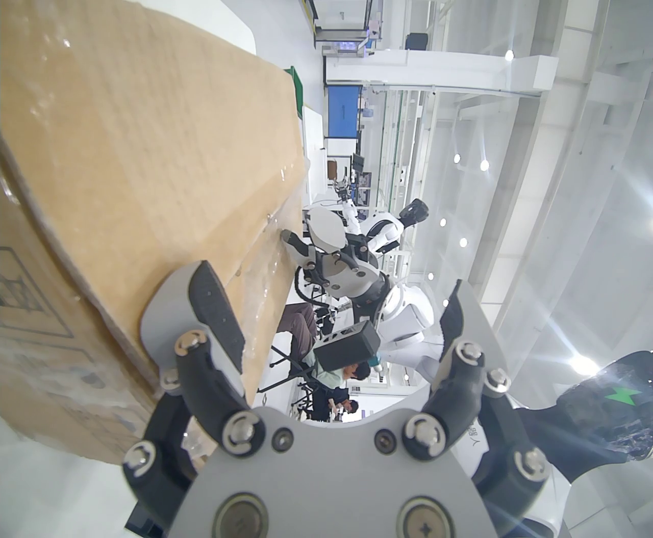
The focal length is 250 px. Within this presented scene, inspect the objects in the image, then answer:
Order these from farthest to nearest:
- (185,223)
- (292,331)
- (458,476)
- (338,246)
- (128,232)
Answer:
(292,331), (338,246), (185,223), (128,232), (458,476)

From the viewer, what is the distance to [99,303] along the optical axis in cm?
6.7

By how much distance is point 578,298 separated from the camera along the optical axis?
402.1 cm

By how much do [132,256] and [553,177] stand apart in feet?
19.655

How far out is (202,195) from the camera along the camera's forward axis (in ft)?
0.388

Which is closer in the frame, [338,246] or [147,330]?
[147,330]

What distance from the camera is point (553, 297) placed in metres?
4.389

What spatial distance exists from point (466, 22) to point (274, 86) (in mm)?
6606

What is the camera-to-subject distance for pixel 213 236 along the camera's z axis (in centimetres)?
13.0

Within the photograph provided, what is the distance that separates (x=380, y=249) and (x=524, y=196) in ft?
13.702

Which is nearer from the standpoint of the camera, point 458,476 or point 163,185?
point 458,476

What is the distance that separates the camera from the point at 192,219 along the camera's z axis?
112 mm

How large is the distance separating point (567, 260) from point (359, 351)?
18.646 feet

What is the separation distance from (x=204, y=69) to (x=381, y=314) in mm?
310

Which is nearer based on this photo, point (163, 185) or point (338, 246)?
point (163, 185)

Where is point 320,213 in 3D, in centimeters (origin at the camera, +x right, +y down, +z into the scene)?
(-1.4, -6.6, 29.0)

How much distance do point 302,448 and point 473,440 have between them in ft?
1.613

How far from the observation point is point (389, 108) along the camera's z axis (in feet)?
18.839

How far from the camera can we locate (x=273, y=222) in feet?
0.745

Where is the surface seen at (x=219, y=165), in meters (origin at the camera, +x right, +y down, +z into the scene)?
(-0.062, -0.056, 0.131)

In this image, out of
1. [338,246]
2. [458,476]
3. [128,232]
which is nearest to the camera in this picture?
[458,476]

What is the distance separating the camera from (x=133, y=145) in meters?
0.077

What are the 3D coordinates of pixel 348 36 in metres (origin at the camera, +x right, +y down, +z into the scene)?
(0.253, -4.044, 4.034)
